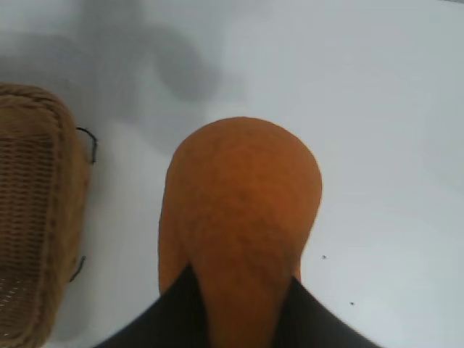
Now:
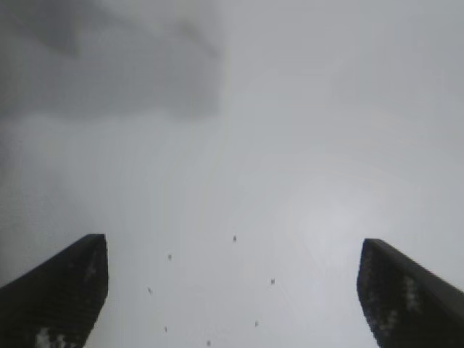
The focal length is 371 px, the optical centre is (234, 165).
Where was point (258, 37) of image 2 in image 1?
[361, 99]
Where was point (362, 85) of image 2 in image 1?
[442, 147]
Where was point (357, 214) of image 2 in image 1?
[428, 254]
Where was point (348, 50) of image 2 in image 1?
[432, 118]
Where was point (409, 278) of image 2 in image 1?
on the gripper
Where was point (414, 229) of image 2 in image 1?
out of view
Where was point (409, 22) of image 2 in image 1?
out of view
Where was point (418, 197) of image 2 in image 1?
out of view
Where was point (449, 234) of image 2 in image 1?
out of view
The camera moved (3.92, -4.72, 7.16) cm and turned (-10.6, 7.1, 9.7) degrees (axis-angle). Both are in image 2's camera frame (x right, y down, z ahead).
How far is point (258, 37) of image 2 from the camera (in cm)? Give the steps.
Match in image 1: (361, 99)
Lens distortion: small
With the camera's turn undone = (361, 99) rotated by (10.6, -7.1, -9.7) degrees = (298, 11)
Parallax in x = 298 - 258 = 40 px
Pixels from centre = 298 - 234 = 64 px
Depth = (focal length * move right - pixels from centre * move ahead) / parallax = (371 * 3.92 - 64 * 7.16) / 40 = (1454.32 - 458.24) / 40 = 996.08 / 40 = 24.9 cm
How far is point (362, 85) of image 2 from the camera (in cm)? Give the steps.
Match in image 1: (442, 147)
Lens distortion: small
With the camera's turn undone = (442, 147) rotated by (10.6, -7.1, -9.7) degrees = (380, 50)
Parallax in y = 50 - 85 = -35 px
Pixels from centre = 50 - 165 = -115 px
Depth = (focal length * move down - pixels from centre * move ahead) / parallax = (371 * (-4.72) - (-115) * 7.16) / (-35) = (-1751.12 - (-823.4)) / (-35) = -927.72 / (-35) = 26.5 cm
